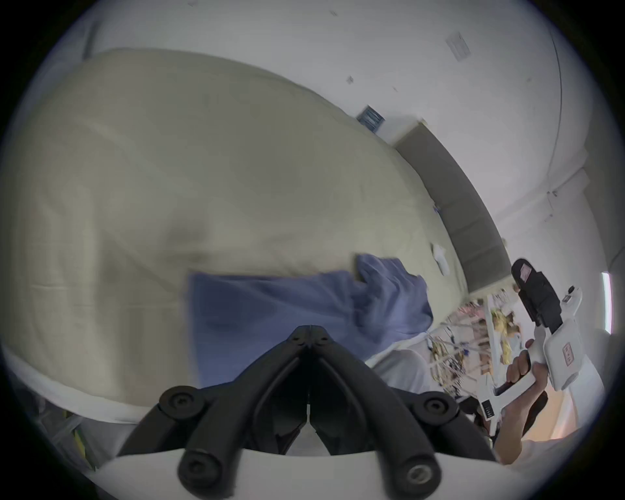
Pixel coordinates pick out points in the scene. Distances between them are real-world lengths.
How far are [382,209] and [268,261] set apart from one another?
0.39 m

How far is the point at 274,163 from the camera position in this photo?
0.972 ft

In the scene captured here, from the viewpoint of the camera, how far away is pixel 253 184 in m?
0.25

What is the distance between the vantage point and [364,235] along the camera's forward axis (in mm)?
369

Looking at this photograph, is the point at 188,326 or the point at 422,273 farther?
the point at 422,273

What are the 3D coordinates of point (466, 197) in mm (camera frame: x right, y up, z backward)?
(835, 290, -747)

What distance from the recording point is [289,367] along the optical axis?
0.07 metres

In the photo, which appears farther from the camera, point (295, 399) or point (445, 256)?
point (445, 256)

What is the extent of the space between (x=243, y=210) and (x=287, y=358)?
7.70 inches

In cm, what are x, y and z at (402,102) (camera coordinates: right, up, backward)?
(60.0, 100.2, -88.2)

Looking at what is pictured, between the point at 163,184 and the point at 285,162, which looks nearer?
the point at 163,184

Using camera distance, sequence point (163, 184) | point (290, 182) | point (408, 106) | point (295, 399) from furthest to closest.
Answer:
1. point (408, 106)
2. point (290, 182)
3. point (163, 184)
4. point (295, 399)

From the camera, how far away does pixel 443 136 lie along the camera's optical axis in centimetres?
114.2

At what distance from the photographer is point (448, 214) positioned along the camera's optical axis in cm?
83.6

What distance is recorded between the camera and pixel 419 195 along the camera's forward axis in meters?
0.80

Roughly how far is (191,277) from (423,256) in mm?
627

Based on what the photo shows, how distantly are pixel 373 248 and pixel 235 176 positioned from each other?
292mm

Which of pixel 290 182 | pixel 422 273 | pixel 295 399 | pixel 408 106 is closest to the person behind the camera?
pixel 295 399

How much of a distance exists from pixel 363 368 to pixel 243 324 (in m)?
0.13

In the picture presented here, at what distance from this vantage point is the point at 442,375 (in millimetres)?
1382

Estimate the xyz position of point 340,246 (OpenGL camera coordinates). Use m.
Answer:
(0.046, 0.008, -0.308)

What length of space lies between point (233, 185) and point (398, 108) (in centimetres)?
132.8

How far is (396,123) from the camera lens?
3.441ft
